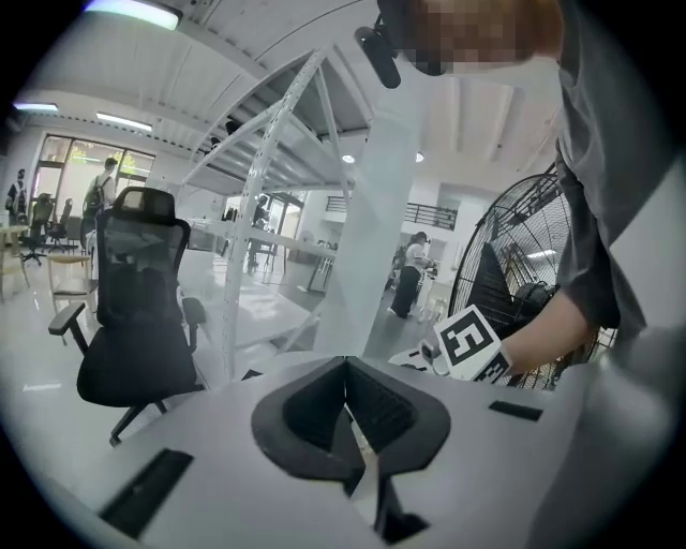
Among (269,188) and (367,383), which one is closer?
(367,383)

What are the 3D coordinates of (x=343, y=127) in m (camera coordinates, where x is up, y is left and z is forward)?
(0.959, -0.002, 0.833)

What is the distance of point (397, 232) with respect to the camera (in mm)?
727

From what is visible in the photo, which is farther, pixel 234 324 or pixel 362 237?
pixel 362 237

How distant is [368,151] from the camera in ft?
2.228

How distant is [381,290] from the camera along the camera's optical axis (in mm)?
770

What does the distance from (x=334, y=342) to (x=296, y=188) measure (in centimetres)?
105.3

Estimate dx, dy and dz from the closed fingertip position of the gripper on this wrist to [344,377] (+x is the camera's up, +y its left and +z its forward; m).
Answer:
(-0.013, 0.007, -0.016)

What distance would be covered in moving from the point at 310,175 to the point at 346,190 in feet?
0.968

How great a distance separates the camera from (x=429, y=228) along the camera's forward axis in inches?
177.05

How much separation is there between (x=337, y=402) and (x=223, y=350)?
57.6 centimetres

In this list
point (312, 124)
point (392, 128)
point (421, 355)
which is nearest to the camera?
point (421, 355)

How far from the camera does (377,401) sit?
6.8cm

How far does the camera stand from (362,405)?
0.078 m

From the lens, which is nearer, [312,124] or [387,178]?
[387,178]

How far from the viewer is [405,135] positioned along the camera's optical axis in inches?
24.17

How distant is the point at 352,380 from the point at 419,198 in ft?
18.550

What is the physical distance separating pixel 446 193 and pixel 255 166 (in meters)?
5.705

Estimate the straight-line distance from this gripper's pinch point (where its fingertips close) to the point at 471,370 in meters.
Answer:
0.127

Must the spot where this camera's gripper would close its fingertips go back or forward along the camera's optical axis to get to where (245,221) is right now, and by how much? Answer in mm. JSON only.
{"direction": "forward", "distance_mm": 276}

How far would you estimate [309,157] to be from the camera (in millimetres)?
659

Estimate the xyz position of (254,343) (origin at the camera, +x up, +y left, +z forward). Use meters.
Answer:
(-0.262, 0.337, 0.546)

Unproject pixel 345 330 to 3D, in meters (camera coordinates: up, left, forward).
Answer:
(-0.272, -0.012, 0.763)

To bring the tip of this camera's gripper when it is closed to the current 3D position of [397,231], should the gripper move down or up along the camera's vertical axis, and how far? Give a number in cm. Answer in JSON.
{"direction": "up", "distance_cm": 26.1}

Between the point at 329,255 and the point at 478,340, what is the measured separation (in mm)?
729

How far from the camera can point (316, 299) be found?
2367 millimetres

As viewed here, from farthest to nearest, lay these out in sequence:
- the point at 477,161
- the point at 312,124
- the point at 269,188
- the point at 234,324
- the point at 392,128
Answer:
the point at 477,161 → the point at 269,188 → the point at 312,124 → the point at 392,128 → the point at 234,324
